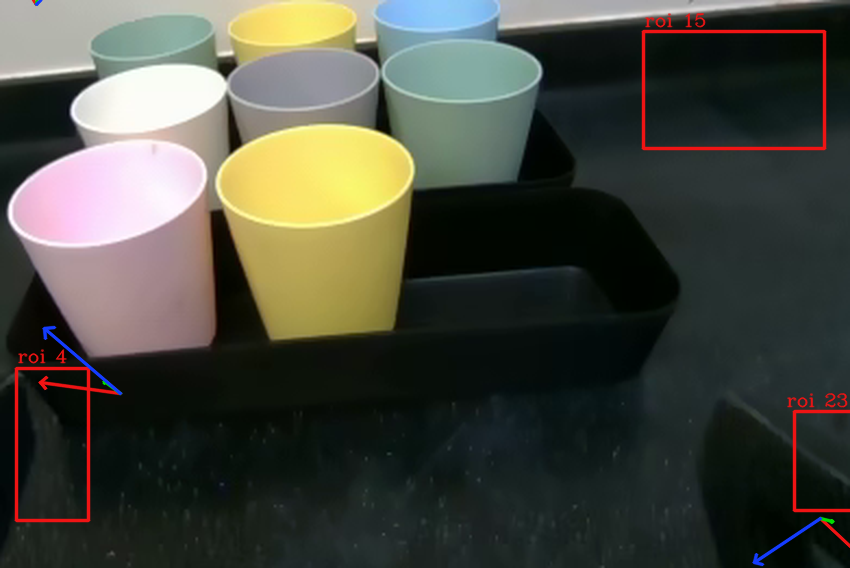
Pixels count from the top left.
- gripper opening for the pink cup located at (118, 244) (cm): 7
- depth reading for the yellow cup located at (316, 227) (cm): 24
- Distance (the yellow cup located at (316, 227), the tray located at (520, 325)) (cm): 8
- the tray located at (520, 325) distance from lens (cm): 26
